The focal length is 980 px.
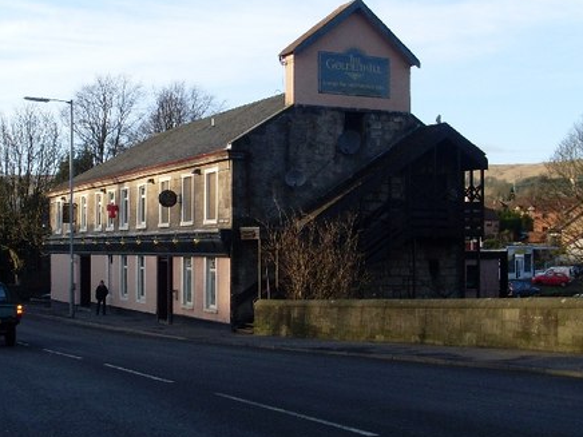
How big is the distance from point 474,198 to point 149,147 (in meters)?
20.0

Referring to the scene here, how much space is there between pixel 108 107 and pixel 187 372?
61.8 meters

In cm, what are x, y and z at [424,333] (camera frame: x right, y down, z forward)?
(339, 293, 2520)

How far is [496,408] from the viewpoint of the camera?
511 inches

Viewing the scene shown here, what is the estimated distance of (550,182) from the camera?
54760mm

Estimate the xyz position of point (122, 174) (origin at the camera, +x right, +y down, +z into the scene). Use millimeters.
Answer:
(-8126, -2121, 46933)

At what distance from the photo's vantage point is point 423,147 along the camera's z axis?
36060 millimetres

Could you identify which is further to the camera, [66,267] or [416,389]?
[66,267]

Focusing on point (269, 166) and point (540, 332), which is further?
point (269, 166)

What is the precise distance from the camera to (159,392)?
15105mm

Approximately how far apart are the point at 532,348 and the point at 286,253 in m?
12.1

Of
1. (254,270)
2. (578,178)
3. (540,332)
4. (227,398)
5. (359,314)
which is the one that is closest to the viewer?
(227,398)

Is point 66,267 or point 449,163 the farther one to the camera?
point 66,267

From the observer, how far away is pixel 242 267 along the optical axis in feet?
115

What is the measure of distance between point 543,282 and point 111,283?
43073mm

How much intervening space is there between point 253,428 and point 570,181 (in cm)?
4439

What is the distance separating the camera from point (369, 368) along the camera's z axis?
1994 cm

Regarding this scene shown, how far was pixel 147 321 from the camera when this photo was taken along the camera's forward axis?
41.7 meters

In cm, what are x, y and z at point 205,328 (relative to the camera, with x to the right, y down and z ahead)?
(-322, 409, 3659)

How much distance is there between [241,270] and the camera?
3515 centimetres

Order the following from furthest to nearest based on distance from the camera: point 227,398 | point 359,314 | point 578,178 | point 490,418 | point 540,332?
point 578,178, point 359,314, point 540,332, point 227,398, point 490,418

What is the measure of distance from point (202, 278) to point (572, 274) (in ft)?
161

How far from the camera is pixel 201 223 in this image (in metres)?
38.0
